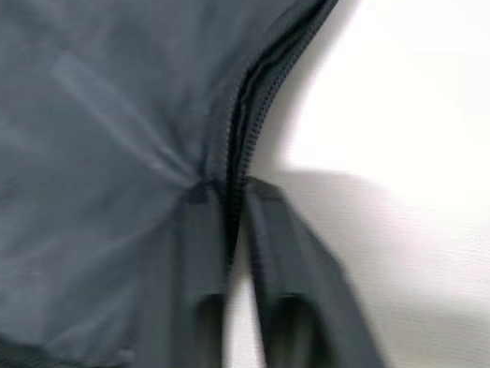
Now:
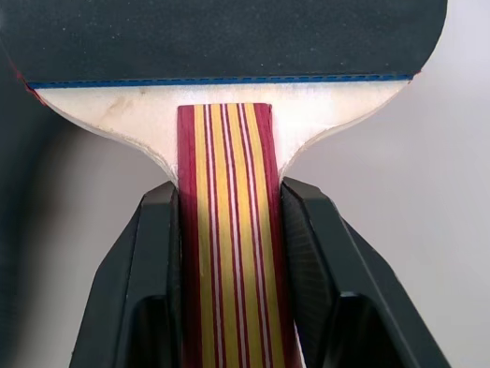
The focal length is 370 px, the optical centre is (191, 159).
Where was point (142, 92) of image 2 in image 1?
out of view
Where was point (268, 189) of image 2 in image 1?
moved
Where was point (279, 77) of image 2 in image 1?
out of view
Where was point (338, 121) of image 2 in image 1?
out of view
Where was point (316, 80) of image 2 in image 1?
out of view
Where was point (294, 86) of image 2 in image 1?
out of view
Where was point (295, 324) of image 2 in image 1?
on the gripper
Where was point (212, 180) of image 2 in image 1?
moved
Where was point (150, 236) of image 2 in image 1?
on the gripper
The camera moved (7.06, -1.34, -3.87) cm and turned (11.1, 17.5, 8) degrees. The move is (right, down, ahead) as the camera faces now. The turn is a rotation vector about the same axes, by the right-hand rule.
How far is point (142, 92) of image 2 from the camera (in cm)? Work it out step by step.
Match in image 1: out of view, so can't triangulate
Depth by eye ≈ 10.4 cm
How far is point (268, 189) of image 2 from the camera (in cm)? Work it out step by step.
Match in image 1: it moved, so can't triangulate
Depth by eye ≈ 8.8 cm
